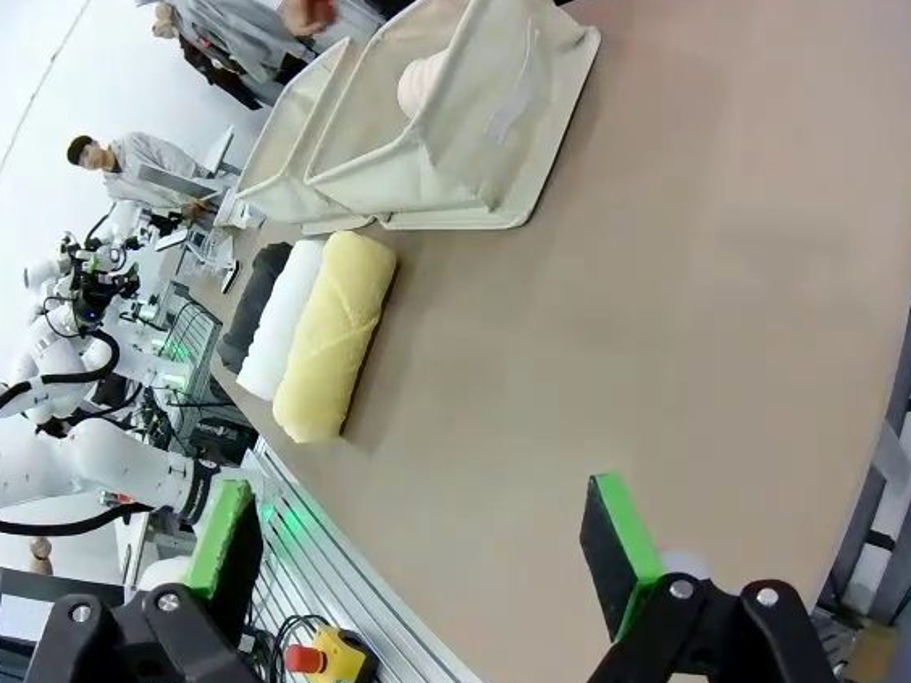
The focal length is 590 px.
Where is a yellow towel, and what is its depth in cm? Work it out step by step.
Location: (341, 314)
Opposite edges: (297, 441), (367, 237)
Apparent span = sqrt((367 - 297)**2 + (441 - 237)**2) = 216 px
Physical span ~ 22.3 cm
Depth = focal length * physical span / apparent span = 590 * 22.3 / 216 = 60.9 cm
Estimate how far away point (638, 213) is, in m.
0.382
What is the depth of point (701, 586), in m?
0.097
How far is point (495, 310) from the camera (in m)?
0.476
